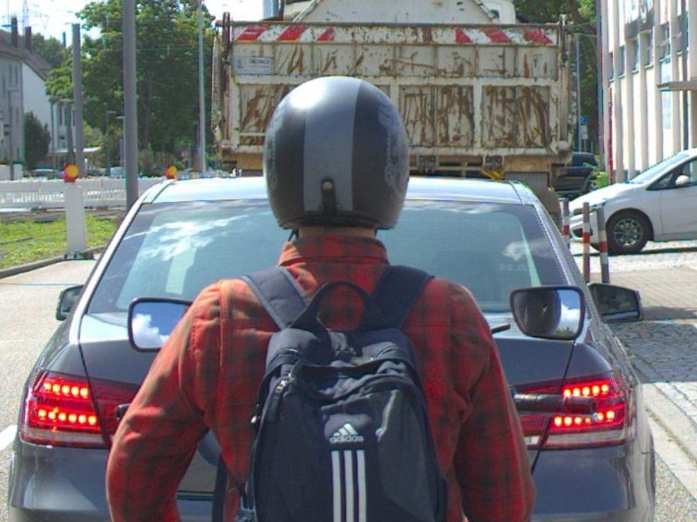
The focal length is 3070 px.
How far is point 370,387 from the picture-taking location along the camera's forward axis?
4769 mm

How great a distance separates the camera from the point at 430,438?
4.61 meters

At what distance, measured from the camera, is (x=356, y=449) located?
464cm

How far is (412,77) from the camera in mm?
21549

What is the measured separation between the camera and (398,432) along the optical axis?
4614 millimetres

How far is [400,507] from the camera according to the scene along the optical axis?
4588 mm

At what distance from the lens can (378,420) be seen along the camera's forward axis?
15.2ft

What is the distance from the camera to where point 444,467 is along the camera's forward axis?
4779mm
